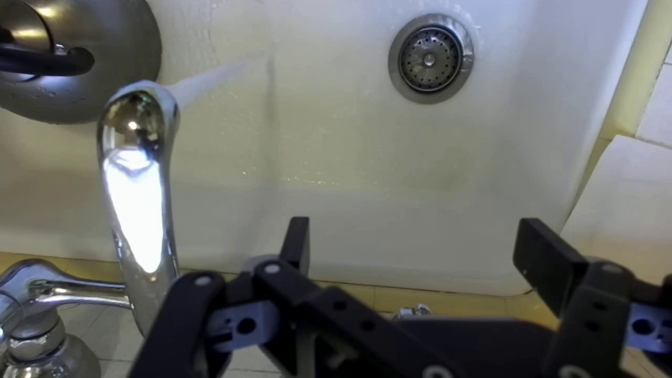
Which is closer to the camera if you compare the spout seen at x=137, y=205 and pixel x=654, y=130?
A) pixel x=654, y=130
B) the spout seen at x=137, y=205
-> B
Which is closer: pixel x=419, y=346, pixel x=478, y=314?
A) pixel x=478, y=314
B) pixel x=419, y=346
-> B
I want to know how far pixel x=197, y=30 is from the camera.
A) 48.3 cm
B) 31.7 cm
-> A
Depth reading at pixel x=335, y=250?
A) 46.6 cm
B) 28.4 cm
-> A
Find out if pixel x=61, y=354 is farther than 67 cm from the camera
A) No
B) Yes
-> A
